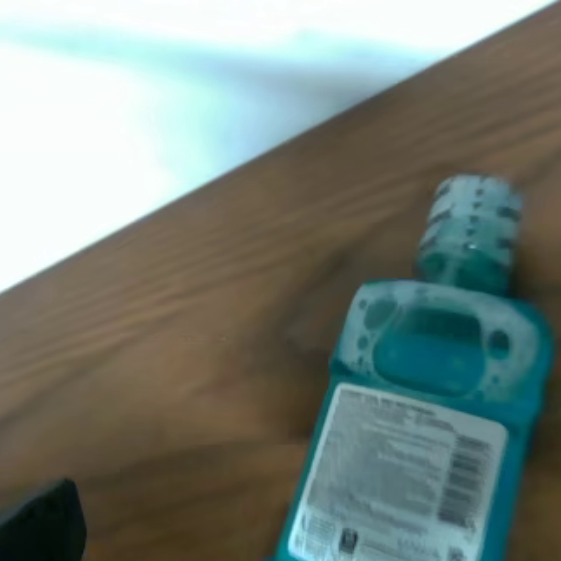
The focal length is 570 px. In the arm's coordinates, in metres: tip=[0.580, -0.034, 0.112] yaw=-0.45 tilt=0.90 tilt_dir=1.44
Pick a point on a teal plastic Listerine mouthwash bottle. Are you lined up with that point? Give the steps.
Teal plastic Listerine mouthwash bottle: pixel (389, 553)
Going straight down, the gripper lands at: (438, 525)
Offset right in the picture ≈ -0.015 m
Offset up in the picture ≈ -0.008 m
Picture right, in the arm's axes = (cos(yaw), sin(yaw)) = (cos(-0.45), sin(-0.45)) = (0.900, -0.435)
Picture up, in the arm's axes = (-sin(yaw), cos(yaw)) = (0.435, 0.900)
Move = offset right × picture right + offset up × picture up = -0.015 × (0.900, -0.435) + (-0.008) × (0.435, 0.900) = (-0.017, -0.001) m
Goal = tip + move = (0.580, -0.034) + (-0.017, -0.001) = (0.563, -0.035) m
Distance to move = √((-0.017)² + (-0.001)²) = 0.017 m
Lined up (within 0.02 m)? 0.017 < 0.02, so yes
